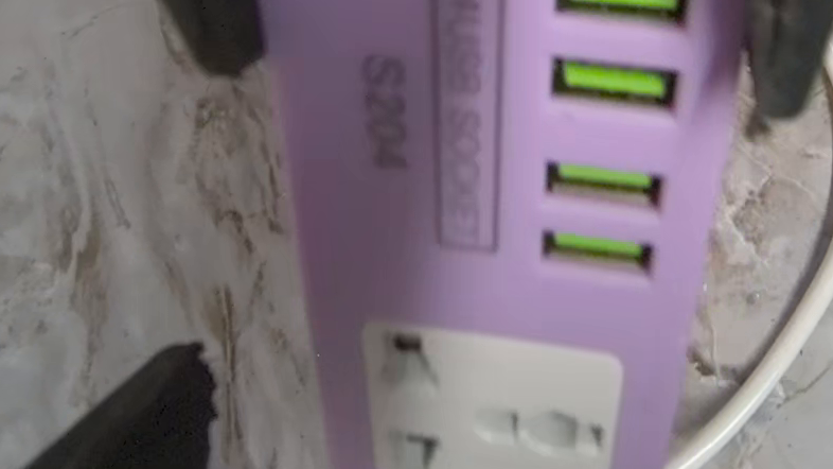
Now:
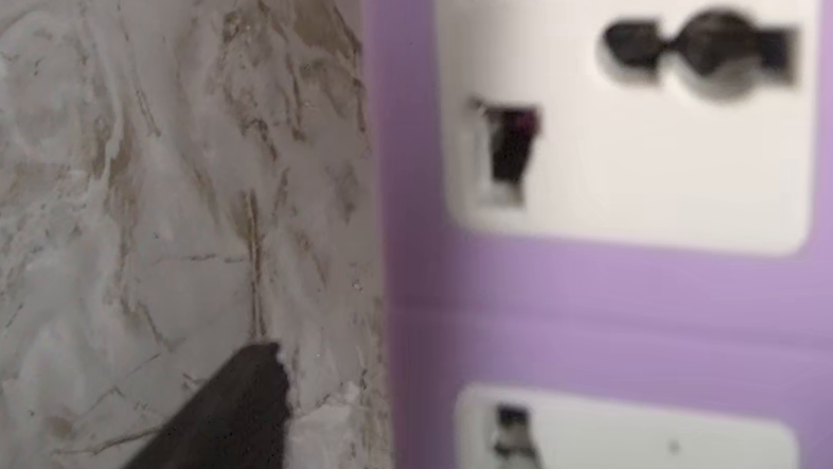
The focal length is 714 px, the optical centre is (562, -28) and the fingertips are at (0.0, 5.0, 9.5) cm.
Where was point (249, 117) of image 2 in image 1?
[223, 208]
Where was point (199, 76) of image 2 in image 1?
[171, 165]
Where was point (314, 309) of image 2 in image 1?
[292, 413]
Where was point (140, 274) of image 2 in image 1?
[108, 373]
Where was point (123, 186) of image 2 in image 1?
[91, 281]
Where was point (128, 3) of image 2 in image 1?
[97, 87]
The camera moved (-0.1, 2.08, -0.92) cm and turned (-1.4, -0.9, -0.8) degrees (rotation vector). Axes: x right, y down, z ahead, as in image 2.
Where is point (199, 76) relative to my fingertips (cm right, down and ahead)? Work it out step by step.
In image 1: (171, 165)
Lens distortion: small, but non-square pixels can throw off triangulation
Depth ≈ 28.2 cm
Right of the camera ≈ -14.3 cm
Down from the camera ≈ 3.8 cm
Offset = (right, down, depth) - fingertips = (-14.3, 3.8, 28.2) - (0.0, 5.0, 9.5) = (-14.3, -1.2, 18.7) cm
Between the fingers? no
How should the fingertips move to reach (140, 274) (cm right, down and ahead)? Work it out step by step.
In image 1: (108, 373)
Lens distortion: small
Without the rotation = (108, 373) rotated by (1.4, 0.9, 0.8) degrees = (124, 340)
Disparity in y = 340 - 274 = 66 px
Pixels from centre = 340 - (-28) = 368 px
Depth = (focal length * move down - pixels from centre * move ahead) / disparity = (714 * 2.08 - 368 * (-0.92)) / 66 = (1485.12 - (-338.56)) / 66 = 1823.68 / 66 = 27.6 cm
Right of the camera ≈ -16.3 cm
Down from the camera ≈ 10.9 cm
Offset = (right, down, depth) - fingertips = (-16.3, 10.9, 27.6) - (0.0, 5.0, 9.5) = (-16.3, 5.9, 18.1) cm
Between the fingers? no
